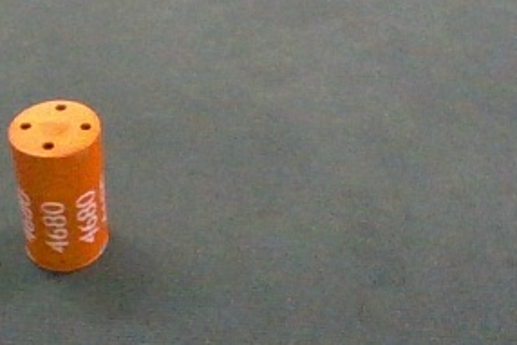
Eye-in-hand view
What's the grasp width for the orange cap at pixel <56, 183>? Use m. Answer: Roughly 0.042 m.
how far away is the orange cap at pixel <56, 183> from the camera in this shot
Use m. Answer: Roughly 0.350 m.
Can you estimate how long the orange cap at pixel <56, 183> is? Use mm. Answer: Roughly 91 mm.
